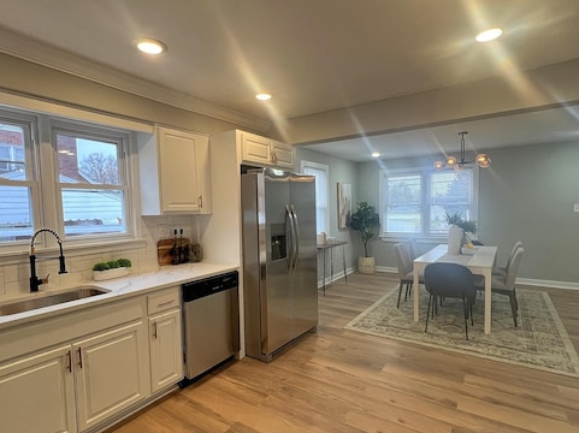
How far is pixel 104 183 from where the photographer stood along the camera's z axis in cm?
278

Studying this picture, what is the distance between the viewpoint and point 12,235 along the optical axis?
222 centimetres

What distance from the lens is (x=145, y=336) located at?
228 cm

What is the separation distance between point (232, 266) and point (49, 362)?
1538mm

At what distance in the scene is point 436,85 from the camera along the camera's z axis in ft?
9.54

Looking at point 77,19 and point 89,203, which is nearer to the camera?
point 77,19

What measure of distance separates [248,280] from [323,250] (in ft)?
9.30

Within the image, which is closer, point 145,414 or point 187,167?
point 145,414

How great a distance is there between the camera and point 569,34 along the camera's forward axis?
2.08m

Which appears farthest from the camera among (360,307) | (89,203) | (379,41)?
(360,307)

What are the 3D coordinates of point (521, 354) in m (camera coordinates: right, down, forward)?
(2.22, 1.33, 3.01)

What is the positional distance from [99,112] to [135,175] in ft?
2.01

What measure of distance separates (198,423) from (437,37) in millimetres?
3021

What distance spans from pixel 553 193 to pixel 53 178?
22.6 feet

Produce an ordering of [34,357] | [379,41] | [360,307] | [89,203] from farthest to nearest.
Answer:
[360,307] > [89,203] > [379,41] > [34,357]

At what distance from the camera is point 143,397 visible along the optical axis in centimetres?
227

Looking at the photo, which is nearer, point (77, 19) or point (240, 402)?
point (77, 19)

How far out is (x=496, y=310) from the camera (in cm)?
423

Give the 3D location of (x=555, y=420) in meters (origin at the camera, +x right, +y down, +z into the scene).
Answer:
(1.79, 1.38, 2.10)

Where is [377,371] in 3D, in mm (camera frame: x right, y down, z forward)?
(779, 1382, 2795)

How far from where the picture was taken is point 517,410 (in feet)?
7.25

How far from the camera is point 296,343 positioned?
341 centimetres

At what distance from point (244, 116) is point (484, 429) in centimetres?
353
